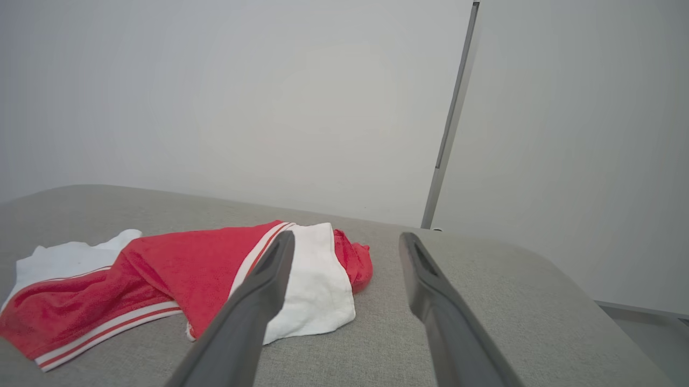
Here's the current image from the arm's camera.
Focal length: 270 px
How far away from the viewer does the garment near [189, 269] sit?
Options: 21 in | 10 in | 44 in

10 in

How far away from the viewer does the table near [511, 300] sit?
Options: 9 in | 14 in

14 in

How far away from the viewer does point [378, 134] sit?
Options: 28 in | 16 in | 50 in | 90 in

28 in

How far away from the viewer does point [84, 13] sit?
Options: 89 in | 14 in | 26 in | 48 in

26 in

